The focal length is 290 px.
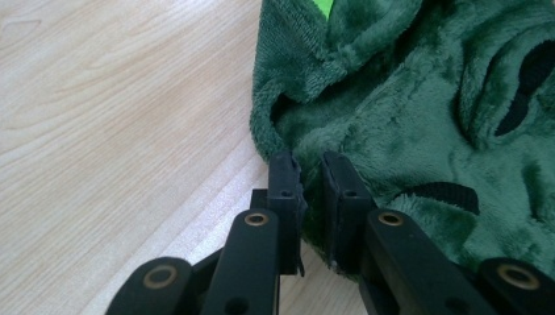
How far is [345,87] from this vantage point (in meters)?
0.11

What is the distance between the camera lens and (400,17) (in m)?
0.10

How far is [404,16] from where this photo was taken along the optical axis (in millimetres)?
96

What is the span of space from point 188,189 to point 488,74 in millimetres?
146

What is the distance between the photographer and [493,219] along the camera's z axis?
0.361 ft

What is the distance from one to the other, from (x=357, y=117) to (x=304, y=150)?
2.1 cm

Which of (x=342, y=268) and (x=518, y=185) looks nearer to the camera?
(x=342, y=268)

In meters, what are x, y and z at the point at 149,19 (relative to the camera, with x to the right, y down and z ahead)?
(-0.084, -0.091, 0.186)

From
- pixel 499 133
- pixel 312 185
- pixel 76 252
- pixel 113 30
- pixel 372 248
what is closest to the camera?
pixel 372 248

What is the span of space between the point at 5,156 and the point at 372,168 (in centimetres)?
18.7

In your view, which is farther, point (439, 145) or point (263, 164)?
point (263, 164)

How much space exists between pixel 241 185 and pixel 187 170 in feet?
0.10

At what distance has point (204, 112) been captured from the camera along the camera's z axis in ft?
0.55

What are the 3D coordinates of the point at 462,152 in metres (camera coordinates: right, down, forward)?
(0.077, -0.002, 0.118)

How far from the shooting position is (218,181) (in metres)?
0.16

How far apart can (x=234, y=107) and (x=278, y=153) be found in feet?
0.28

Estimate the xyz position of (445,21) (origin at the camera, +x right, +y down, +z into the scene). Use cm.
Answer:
(6.5, -5.2, 11.0)

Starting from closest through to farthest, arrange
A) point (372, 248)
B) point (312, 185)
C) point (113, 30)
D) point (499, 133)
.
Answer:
point (372, 248) → point (312, 185) → point (499, 133) → point (113, 30)

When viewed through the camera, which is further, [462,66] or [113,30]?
[113,30]

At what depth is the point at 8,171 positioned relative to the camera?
0.491 ft

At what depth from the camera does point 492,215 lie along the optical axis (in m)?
0.11

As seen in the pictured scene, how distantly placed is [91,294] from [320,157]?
0.13 meters

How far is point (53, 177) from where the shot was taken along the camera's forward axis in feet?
0.49
